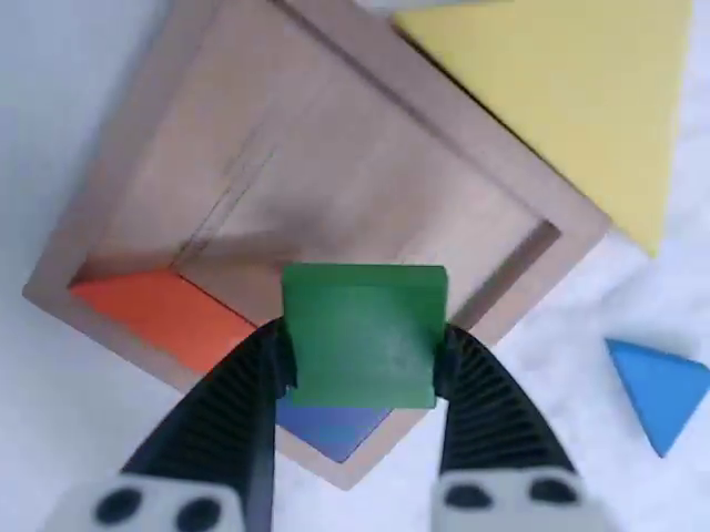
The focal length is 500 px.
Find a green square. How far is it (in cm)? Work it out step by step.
Location: (366, 324)
Opposite edges: (290, 334), (443, 337)
Size in the image = sqrt((443 - 290)^2 + (337 - 334)^2) = 153 px
True size: about 3.7 cm
Depth = focal length * true size / size in the image = 500 * 3.7 / 153 = 12.1 cm
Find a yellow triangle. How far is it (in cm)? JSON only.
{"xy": [580, 77], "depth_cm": 11.9}
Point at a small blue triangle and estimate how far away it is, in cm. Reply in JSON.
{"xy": [667, 385], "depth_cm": 15.3}
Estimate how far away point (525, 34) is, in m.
0.116
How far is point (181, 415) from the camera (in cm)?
9.2
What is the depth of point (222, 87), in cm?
12.6
